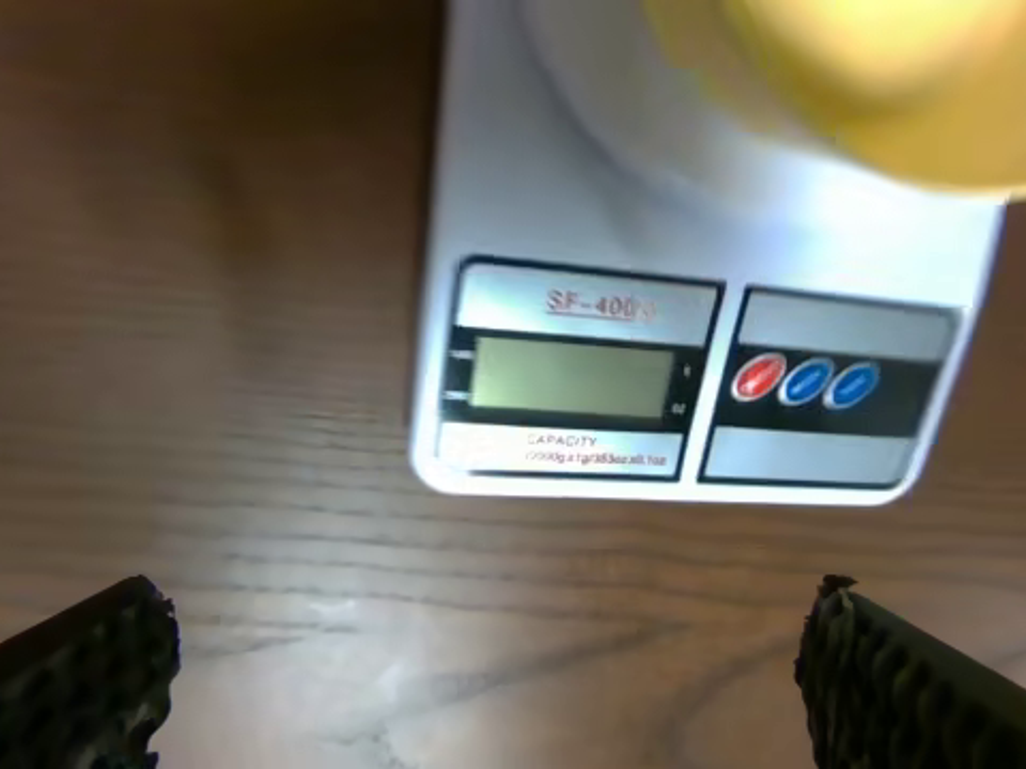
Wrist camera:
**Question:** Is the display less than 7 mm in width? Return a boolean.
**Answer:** false

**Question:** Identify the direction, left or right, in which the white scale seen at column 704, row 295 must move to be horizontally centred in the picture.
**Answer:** left

